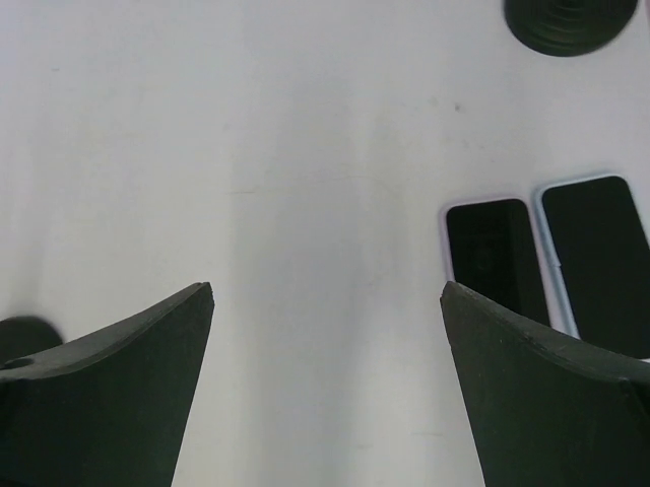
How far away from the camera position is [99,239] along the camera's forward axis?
41.9 cm

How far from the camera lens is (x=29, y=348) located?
0.39 meters

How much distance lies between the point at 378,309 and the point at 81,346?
0.29 metres

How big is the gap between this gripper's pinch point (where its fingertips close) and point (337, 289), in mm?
216

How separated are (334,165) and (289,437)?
0.25m

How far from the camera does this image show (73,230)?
42.7 cm

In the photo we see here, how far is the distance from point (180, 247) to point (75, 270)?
12.2 centimetres

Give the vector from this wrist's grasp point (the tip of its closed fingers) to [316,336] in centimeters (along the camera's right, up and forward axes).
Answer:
(-1.1, -6.4, 20.9)

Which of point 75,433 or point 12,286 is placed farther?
point 12,286

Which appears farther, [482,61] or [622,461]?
[482,61]

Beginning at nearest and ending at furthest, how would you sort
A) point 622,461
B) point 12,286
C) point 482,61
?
point 622,461 < point 482,61 < point 12,286

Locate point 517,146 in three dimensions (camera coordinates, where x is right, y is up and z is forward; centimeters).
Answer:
(17.1, 9.1, 36.0)

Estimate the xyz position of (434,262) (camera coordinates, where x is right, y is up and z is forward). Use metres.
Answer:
(0.093, -0.014, 0.353)

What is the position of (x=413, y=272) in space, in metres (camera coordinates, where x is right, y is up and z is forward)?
(0.075, -0.023, 0.355)

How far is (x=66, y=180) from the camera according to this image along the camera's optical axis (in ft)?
1.45

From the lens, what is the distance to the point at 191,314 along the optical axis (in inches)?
5.02

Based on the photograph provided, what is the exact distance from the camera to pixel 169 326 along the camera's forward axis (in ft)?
0.36

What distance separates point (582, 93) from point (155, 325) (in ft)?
1.34

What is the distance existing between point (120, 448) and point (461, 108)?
14.99 inches

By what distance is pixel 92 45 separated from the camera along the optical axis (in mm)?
473

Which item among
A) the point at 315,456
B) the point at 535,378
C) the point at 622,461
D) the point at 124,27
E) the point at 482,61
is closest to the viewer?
the point at 622,461

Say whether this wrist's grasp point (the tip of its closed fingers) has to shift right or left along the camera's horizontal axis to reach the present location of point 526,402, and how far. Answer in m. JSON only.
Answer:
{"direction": "right", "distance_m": 0.044}

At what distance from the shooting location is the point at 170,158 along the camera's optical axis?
42.3 cm

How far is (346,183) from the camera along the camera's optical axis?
38.3 cm

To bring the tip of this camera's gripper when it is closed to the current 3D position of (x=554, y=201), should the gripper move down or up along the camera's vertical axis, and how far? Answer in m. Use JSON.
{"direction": "up", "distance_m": 0.055}

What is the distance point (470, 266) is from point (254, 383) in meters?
0.22

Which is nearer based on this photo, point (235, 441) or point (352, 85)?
point (235, 441)
